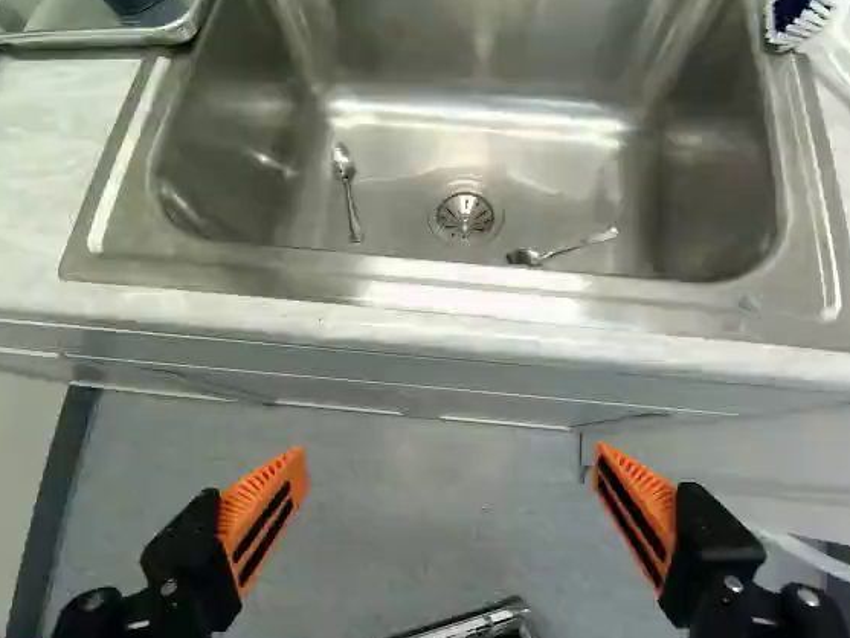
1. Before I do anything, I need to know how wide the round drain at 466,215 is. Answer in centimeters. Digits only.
10
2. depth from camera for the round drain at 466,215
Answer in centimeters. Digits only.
54
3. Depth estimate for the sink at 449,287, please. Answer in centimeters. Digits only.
28
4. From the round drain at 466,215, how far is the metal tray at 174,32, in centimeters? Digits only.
36
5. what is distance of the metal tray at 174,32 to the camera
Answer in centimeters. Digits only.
33
